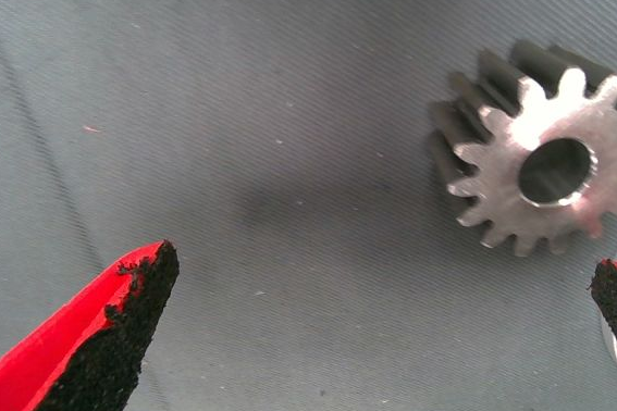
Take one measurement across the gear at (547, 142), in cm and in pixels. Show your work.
True size ≈ 4.4 cm
Endpoints: (512, 48), (580, 228)
Size in the image = sqrt((580 - 512)^2 + (228 - 48)^2) = 192 px
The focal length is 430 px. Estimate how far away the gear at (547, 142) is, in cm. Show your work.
Distance = focal length * true size / size in the image = 430 * 4.4 / 192 = 9.9 cm
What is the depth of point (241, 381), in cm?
14.7
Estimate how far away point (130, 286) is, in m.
0.08
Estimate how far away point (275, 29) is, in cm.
9.4
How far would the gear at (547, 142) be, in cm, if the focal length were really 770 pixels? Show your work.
Distance = focal length * true size / size in the image = 770 * 4.4 / 192 = 17.6 cm
